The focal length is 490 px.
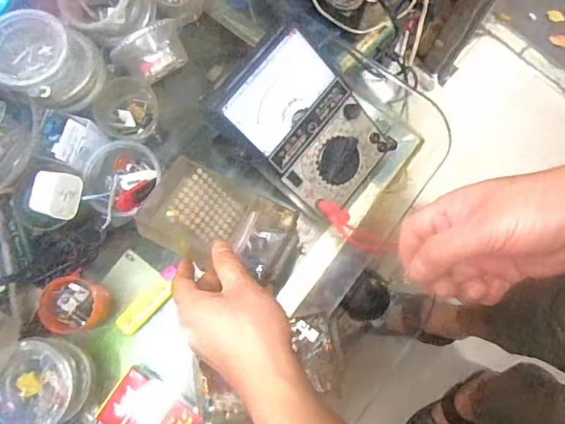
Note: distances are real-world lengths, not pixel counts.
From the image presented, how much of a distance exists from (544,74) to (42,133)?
1502mm

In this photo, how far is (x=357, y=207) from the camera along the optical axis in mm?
542

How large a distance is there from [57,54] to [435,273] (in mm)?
389

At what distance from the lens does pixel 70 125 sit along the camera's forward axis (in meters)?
0.496

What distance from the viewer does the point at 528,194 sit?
31.0 cm

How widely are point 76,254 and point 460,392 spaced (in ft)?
3.364

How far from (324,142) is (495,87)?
122.3 centimetres

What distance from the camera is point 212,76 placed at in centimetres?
63.4

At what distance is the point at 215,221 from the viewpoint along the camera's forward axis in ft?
1.555

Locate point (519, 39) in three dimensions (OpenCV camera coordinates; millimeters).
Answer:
(753, -548, 1546)

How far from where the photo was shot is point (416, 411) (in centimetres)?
127.8

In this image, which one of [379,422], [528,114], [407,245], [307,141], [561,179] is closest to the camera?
[561,179]

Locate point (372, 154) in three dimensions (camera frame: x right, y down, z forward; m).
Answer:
(0.091, -0.058, 0.489)

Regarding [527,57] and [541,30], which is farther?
[541,30]

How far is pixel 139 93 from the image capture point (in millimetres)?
529

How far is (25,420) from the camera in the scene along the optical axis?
42.1 cm

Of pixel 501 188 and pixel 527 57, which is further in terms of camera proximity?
pixel 527 57

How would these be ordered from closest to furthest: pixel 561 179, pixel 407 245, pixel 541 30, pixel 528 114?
1. pixel 561 179
2. pixel 407 245
3. pixel 528 114
4. pixel 541 30

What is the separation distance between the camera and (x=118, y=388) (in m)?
0.467

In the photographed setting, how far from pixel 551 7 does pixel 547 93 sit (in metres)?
0.454

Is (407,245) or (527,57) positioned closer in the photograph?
(407,245)

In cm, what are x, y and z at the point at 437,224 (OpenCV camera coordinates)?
(11.3, 0.9, 35.4)

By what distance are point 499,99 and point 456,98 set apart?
127 millimetres
